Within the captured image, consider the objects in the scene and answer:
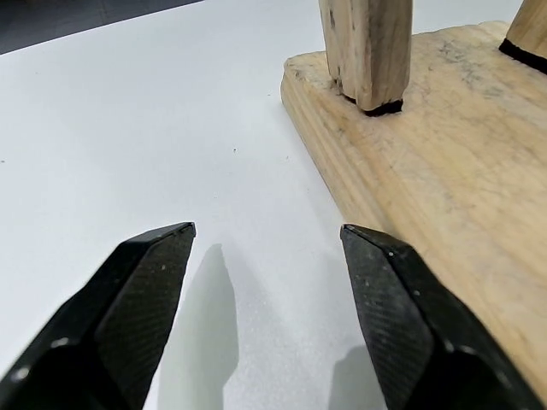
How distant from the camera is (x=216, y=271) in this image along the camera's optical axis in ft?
0.365

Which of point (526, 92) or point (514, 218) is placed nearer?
point (514, 218)

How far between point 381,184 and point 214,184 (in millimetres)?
83

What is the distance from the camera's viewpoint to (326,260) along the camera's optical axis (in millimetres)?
111

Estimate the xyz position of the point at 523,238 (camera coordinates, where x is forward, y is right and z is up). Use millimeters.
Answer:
(80, 78, -6)

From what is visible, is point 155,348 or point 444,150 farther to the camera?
point 444,150

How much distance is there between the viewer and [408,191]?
0.306ft

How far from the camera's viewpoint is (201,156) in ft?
0.491

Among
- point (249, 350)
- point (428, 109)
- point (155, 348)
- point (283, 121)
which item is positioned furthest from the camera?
point (283, 121)

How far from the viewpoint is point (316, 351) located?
9.3 cm

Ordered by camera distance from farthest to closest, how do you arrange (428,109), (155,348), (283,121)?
(283,121) > (428,109) > (155,348)

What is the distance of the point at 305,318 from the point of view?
9.9 centimetres

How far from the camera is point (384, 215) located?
3.69 inches

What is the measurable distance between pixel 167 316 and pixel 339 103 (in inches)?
4.57

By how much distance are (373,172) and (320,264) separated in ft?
0.142

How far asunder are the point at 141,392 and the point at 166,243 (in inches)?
1.49

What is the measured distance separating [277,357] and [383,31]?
0.414 feet

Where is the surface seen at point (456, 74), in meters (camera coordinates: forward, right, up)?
(0.138, 0.098, 0.077)

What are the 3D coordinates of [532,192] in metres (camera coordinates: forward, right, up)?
(0.090, 0.091, 0.009)

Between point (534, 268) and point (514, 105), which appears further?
point (514, 105)

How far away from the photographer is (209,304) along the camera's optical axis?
0.340 feet

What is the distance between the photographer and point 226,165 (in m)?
0.145

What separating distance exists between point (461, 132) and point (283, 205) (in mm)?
83
